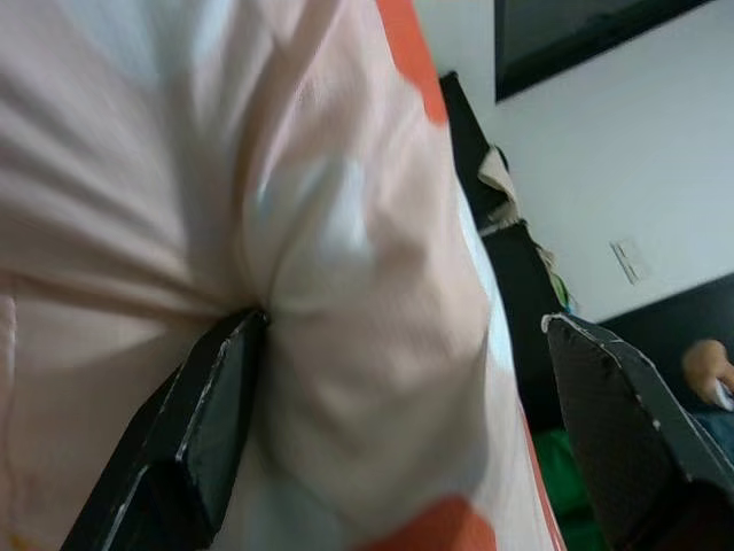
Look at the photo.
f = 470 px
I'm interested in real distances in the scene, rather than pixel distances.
Operator: How far from the spot at pixel column 487, row 497 is the spot at pixel column 157, row 493?
Robot: 63 mm.
Operator: How far from the spot at pixel column 85, row 396 is the spot at pixel column 226, row 235?
Robot: 41 mm.
Operator: How far from the spot at pixel column 626, row 486 is the spot at pixel column 283, row 239?
Robot: 74 mm.
Operator: Work out how far the spot at pixel column 190, row 423 is from the camera's viewpoint.
Robot: 70 mm.
